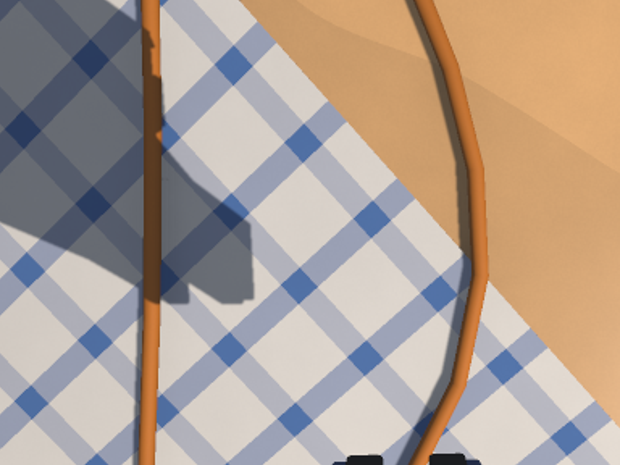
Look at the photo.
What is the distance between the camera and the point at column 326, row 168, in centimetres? Roughly 21.5 centimetres.
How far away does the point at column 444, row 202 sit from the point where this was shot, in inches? Roughly 8.3 inches.
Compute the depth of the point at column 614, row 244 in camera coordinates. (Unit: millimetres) Roughly 202 millimetres.
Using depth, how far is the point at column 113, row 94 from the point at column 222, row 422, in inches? Roughly 4.4 inches.
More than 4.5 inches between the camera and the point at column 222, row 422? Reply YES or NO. YES.
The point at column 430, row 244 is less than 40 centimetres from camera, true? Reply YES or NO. YES.
